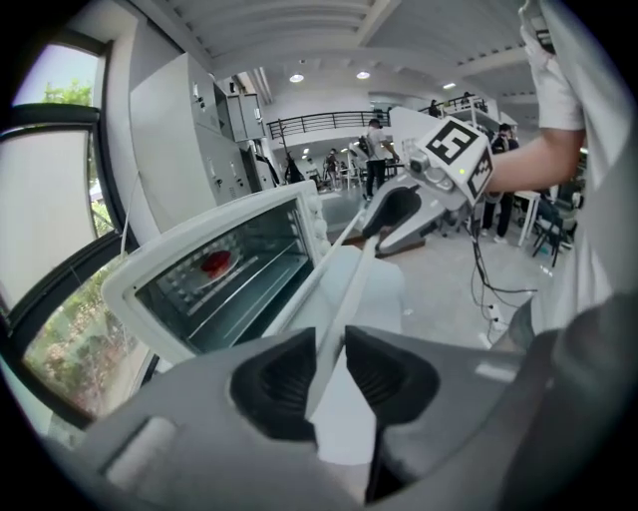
(1) depth from camera for the bar at pixel [331, 344]
Give it in feet.
Solution: 0.3
(2) How far from the camera would you say the spot at [254, 246] is in feet?
Solution: 1.5
(3) Distance of the spot at [326, 198] from the lens in feet?
Solution: 13.3
